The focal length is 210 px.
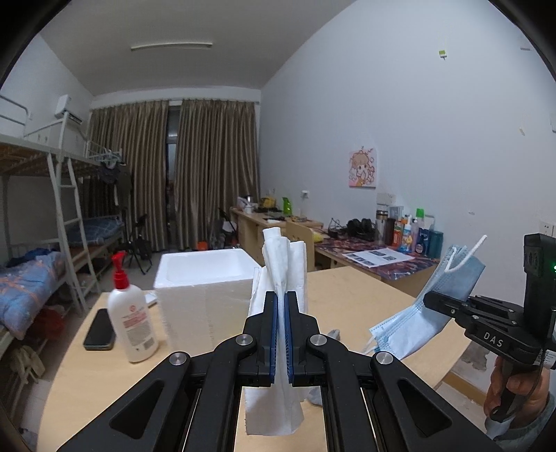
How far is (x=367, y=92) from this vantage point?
1.280 meters

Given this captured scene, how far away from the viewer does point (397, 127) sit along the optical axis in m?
1.121

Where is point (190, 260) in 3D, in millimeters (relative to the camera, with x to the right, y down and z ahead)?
(-186, 39, 421)

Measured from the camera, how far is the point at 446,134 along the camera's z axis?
2.676ft

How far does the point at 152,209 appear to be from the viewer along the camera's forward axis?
3185mm

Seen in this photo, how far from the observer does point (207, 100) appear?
309.3 centimetres

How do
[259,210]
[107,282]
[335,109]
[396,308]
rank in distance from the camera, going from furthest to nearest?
[259,210] > [107,282] > [335,109] > [396,308]

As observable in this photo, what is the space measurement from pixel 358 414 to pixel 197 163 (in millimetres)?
3815

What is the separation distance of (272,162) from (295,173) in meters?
0.839

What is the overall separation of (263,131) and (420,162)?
305.6 cm

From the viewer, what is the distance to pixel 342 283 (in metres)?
0.689

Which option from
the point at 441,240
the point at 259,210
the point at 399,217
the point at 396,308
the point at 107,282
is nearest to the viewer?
the point at 396,308

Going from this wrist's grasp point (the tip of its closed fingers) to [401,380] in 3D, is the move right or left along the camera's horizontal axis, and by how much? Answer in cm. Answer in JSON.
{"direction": "right", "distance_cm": 4.0}

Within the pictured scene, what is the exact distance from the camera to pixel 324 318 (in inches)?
19.11

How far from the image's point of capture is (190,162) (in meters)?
3.251

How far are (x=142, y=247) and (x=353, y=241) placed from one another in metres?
2.945

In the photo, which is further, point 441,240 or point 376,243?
point 376,243

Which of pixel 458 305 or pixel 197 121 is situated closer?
pixel 458 305

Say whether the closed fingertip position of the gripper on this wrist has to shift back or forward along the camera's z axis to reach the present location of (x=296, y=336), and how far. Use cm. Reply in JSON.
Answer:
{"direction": "back", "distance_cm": 4.6}

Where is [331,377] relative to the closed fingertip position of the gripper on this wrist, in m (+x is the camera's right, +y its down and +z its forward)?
(0.017, 0.008, -0.074)

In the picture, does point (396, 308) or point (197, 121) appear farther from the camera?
point (197, 121)

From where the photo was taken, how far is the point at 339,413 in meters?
0.042

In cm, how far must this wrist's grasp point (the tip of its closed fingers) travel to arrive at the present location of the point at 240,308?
21.2

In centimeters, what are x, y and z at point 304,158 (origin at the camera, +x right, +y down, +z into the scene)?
(29.2, -94.7, 229.2)

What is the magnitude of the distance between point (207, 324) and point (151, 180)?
3642mm

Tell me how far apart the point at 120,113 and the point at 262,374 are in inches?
172.33

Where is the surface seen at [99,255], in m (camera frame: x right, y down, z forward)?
(-2.518, 0.190, 2.217)
